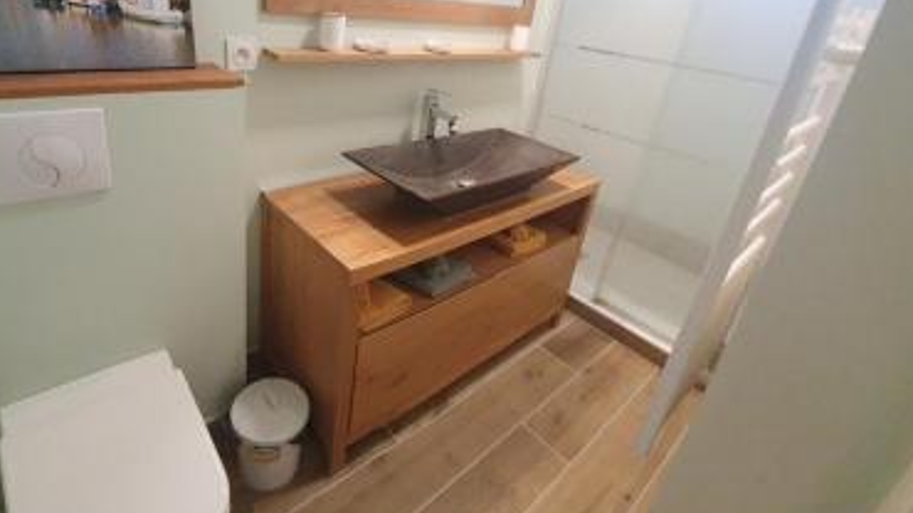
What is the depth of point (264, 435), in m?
1.310
